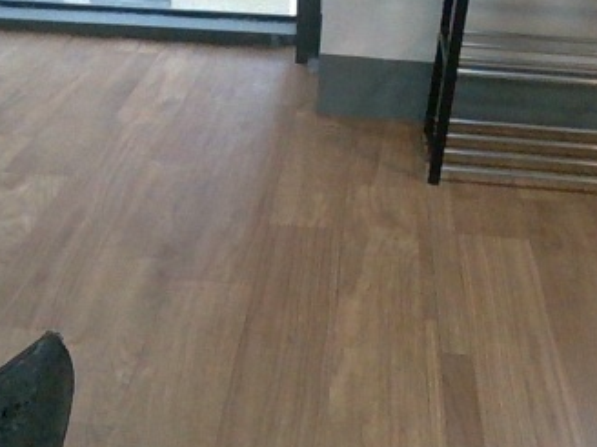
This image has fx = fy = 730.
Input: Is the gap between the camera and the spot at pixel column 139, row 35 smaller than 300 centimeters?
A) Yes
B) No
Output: A) Yes
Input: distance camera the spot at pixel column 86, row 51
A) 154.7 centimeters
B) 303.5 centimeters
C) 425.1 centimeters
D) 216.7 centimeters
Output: A) 154.7 centimeters
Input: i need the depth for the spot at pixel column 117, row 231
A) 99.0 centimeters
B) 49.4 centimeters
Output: A) 99.0 centimeters
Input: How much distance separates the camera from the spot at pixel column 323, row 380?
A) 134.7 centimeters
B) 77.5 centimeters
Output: B) 77.5 centimeters
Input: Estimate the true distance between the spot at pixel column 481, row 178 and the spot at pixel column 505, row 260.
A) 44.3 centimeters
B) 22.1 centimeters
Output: B) 22.1 centimeters
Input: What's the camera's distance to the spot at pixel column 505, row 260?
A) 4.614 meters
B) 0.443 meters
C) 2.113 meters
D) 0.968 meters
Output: D) 0.968 meters
